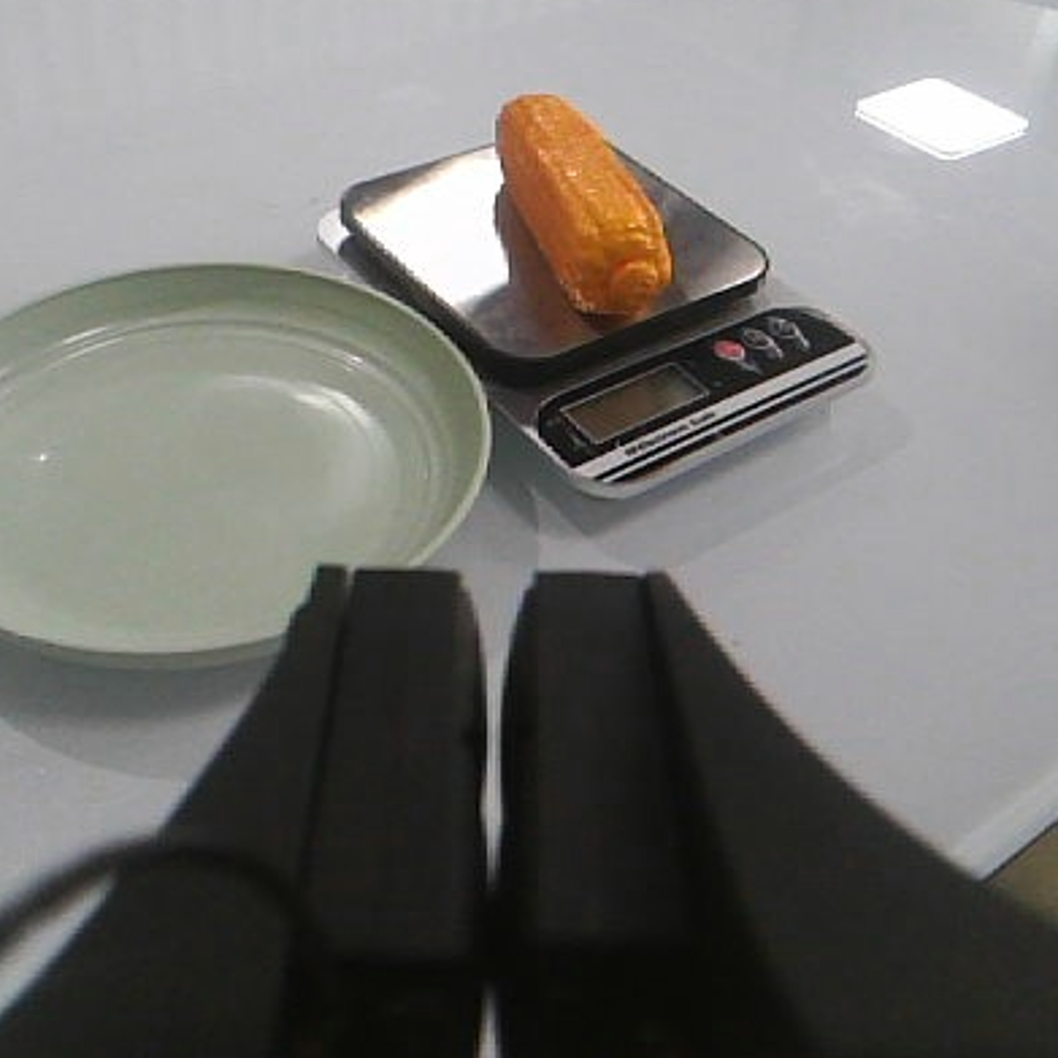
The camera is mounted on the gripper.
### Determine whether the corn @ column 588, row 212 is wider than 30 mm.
yes

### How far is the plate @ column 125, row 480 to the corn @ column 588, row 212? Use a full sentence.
From the plate @ column 125, row 480 to the corn @ column 588, row 212 it is 188 mm.

